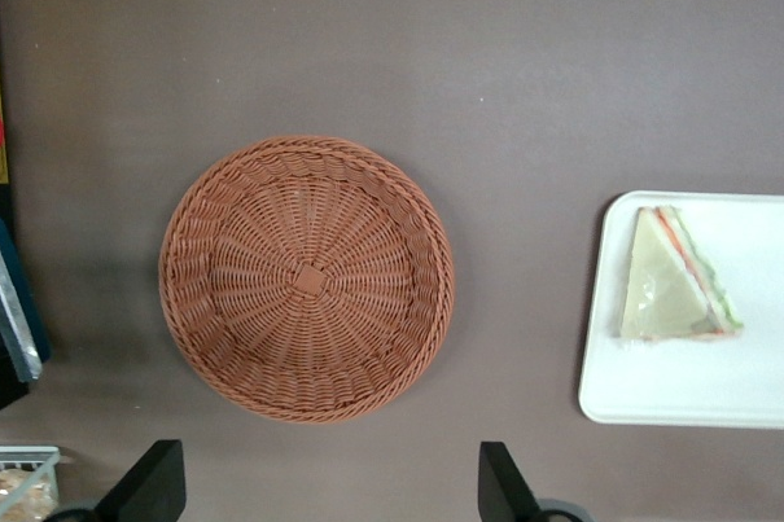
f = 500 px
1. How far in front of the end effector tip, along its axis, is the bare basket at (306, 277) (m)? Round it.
0.38 m
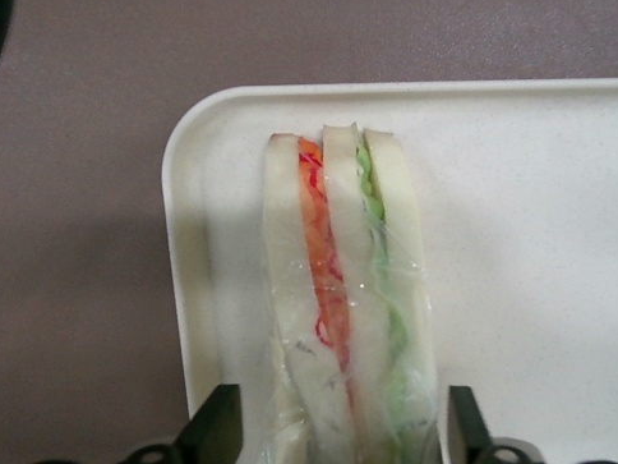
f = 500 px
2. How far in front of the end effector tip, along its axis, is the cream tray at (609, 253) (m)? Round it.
0.04 m
